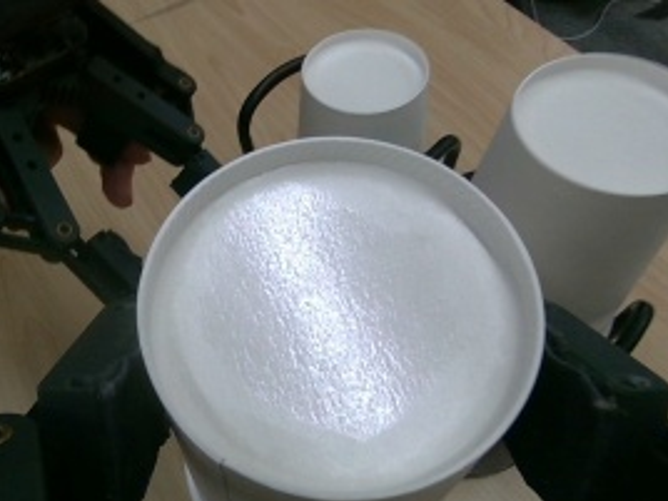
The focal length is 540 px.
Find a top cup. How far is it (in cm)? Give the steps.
Position in the image: (367, 68)
Edges: (304, 83), (425, 91)
Size in the image = sqrt((425 - 304)^2 + (91 - 83)^2) = 121 px
Actual size: about 5.1 cm
Depth = focal length * actual size / size in the image = 540 * 5.1 / 121 = 22.8 cm
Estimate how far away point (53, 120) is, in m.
0.222
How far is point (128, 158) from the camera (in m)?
0.242
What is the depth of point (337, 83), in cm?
22.9
